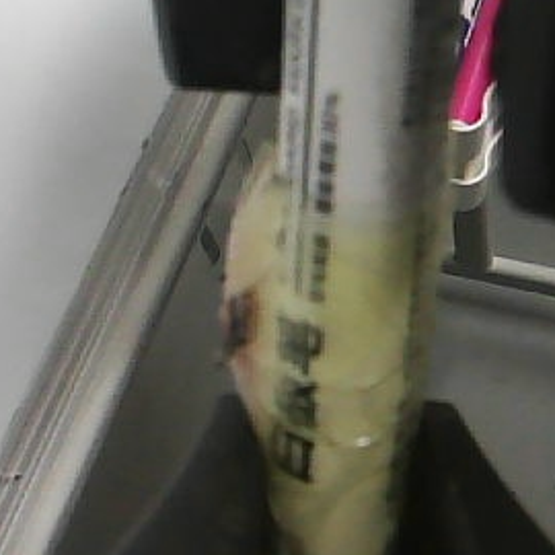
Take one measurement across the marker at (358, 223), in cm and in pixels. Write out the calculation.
Physical span ~ 1.9 cm
Endpoints: (237, 208), (442, 235)
Span in the image = sqrt((442 - 237)**2 + (235 - 208)**2) = 207 px
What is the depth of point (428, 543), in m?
0.090
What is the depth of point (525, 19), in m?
0.091
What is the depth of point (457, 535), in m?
0.084
